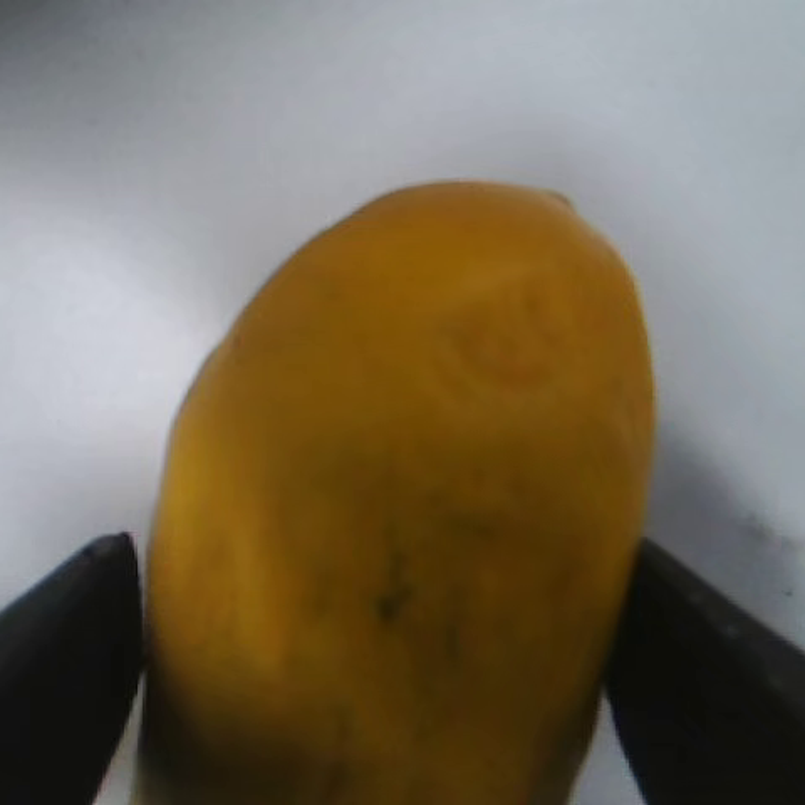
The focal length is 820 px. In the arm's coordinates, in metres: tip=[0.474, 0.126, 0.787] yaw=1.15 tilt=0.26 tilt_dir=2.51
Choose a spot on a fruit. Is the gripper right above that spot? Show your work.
Fruit: pixel (378, 579)
Where the gripper would land: (372, 601)
Gap right in the picture ≈ -0.003 m
Gap up in the picture ≈ 0.016 m
Picture right, in the arm's axes = (cos(yaw), sin(yaw)) = (cos(1.15), sin(1.15)) = (0.408, 0.913)
Picture up, in the arm's axes = (-sin(yaw), cos(yaw)) = (-0.913, 0.408)
Move = gap right * picture right + gap up * picture up = -0.003 * (0.408, 0.913) + 0.016 * (-0.913, 0.408) = (-0.016, 0.004) m
New position = tip + move = (0.474, 0.126) + (-0.016, 0.004) = (0.458, 0.130) m
Distance to move = sqrt((-0.016)^2 + 0.004^2) = 0.016 m
Lined up (within 0.02 m)? 0.016 < 0.02, so yes
